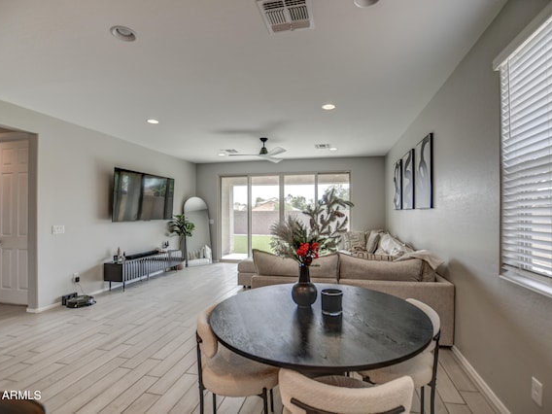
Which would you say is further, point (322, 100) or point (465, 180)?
point (322, 100)

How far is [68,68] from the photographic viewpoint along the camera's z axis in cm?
269

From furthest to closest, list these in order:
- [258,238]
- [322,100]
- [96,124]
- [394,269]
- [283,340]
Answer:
[258,238] > [96,124] > [322,100] > [394,269] > [283,340]

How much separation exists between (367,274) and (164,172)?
17.5 feet

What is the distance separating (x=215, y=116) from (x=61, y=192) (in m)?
2.59

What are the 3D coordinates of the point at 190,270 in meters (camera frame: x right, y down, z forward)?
(-1.98, 1.49, 6.71)

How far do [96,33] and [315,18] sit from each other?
1.61m

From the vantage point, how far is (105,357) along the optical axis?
9.00 ft

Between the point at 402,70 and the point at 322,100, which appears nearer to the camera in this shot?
the point at 402,70

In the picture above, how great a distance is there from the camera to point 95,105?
364 centimetres

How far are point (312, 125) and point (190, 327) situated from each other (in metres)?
3.28

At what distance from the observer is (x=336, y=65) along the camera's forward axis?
2.58 m

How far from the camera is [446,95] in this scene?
9.35 feet

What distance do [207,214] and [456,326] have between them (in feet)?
21.2

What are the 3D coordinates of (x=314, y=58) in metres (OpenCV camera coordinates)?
(0.34, -1.29, 2.48)

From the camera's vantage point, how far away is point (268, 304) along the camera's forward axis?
187cm

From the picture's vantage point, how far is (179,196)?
23.9 ft

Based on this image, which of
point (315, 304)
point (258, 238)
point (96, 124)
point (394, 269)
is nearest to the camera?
point (315, 304)

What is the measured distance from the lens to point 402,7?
182 cm

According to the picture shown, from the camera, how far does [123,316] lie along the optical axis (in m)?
3.81

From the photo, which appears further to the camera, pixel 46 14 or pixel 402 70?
pixel 402 70

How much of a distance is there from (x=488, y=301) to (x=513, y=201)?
778 mm

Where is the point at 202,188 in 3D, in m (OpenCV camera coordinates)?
(-2.04, -0.53, 8.02)
